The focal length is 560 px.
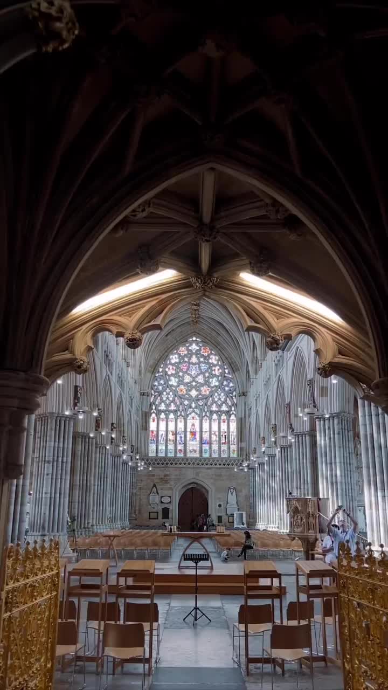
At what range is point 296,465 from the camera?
24.2 metres

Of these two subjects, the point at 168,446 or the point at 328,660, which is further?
the point at 168,446

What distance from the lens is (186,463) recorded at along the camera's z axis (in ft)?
135

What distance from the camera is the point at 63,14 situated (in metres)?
3.39

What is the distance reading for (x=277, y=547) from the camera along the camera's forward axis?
64.3ft

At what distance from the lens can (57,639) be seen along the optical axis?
21.3 ft

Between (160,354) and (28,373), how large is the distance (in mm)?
36228

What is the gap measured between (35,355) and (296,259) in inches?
184

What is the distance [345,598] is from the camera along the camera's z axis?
19.7 ft

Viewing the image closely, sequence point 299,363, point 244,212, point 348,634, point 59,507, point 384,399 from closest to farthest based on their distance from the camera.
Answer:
point 348,634 → point 384,399 → point 244,212 → point 59,507 → point 299,363

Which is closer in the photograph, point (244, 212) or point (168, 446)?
point (244, 212)

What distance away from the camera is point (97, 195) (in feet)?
23.3

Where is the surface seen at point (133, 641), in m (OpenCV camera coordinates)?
(-0.66, 3.25, 6.10)

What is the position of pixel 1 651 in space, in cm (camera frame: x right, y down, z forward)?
(-172, 274, 497)

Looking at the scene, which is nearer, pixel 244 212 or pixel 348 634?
pixel 348 634

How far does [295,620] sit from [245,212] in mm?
5982

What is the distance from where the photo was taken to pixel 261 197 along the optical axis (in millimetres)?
8141

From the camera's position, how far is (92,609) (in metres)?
8.27

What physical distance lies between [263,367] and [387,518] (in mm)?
20387

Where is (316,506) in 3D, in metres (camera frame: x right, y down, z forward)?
(3.67, 4.84, 16.69)

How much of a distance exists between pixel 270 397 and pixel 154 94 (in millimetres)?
25042

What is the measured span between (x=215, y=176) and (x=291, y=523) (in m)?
12.6

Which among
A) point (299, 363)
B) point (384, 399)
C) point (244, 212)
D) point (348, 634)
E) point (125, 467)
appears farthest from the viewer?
point (125, 467)
